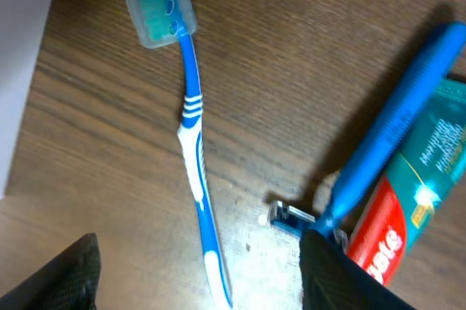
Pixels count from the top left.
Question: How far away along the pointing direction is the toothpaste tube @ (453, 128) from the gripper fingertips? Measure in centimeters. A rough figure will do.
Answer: 5 cm

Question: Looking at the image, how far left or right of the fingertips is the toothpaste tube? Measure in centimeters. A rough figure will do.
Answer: Right by 11 cm

